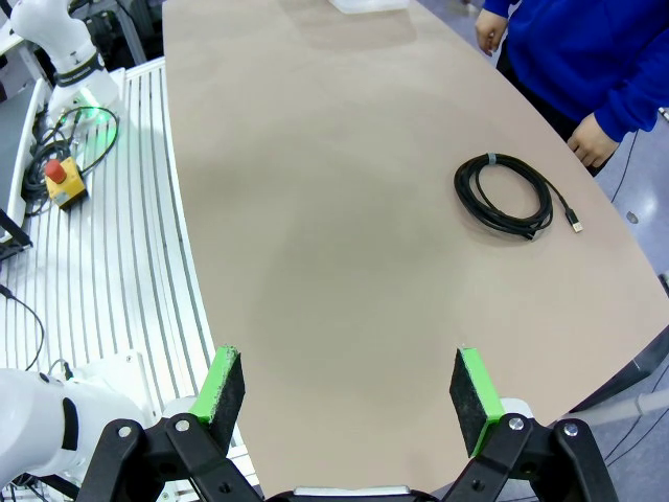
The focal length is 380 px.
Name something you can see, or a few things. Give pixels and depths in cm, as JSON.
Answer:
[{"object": "coil", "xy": [507, 195], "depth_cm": 47.9}]

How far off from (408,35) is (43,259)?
86.7cm

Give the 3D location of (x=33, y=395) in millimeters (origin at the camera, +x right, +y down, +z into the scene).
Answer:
(-294, 134, 267)

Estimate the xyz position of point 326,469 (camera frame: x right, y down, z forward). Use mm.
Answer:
(-8, 205, 330)

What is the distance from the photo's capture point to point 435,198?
47.4cm

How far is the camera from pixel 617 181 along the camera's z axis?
1.658 metres

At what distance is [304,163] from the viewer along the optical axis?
1.640 ft

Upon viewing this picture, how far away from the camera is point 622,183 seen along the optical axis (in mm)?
1657

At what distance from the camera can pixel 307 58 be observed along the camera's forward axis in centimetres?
62.2

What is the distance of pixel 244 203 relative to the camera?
1.544 ft

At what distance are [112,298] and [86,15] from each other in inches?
65.78

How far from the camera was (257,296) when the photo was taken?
0.413 meters

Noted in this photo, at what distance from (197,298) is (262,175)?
224mm

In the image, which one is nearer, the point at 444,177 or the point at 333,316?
the point at 333,316

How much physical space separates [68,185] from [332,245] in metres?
0.575

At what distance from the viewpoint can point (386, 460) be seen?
1.092 ft

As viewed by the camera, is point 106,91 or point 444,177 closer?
point 444,177

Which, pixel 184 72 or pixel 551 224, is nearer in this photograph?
pixel 551 224
